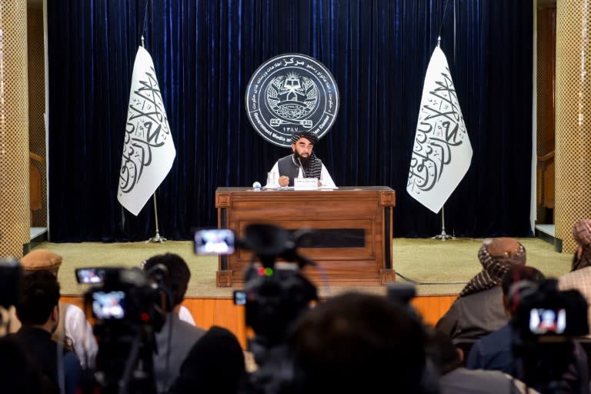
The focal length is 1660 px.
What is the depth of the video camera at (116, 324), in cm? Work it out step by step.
Edges: (121, 266), (121, 393)
Real span across the view ≈ 28.2 cm
Span in the image = 393 − 266 = 127 px
Depth = focal length × real span ÷ span in the image = 1660 × 28.2 ÷ 127 = 368.6 cm
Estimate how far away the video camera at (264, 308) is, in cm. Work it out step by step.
Edges: (256, 223), (256, 393)
Real span across the view ≈ 31.1 cm
Span in the image = 393 − 223 = 170 px
Depth = focal length × real span ÷ span in the image = 1660 × 31.1 ÷ 170 = 303.7 cm
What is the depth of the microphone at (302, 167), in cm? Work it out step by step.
Edges: (299, 157), (304, 177)
Real span across the view ≈ 16.8 cm
Span in the image = √((304 − 299)² + (177 − 157)²) = 21 px
Depth = focal length × real span ÷ span in the image = 1660 × 16.8 ÷ 21 = 1328.0 cm
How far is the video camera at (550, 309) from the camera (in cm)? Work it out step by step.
Edges: (514, 312), (587, 312)
Real span across the view ≈ 15.0 cm
Span in the image = 587 − 514 = 73 px
Depth = focal length × real span ÷ span in the image = 1660 × 15.0 ÷ 73 = 341.1 cm
